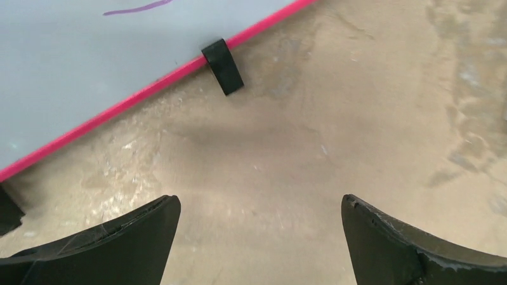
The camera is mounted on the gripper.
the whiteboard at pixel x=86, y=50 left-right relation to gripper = left
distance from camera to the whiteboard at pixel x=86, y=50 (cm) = 11.5
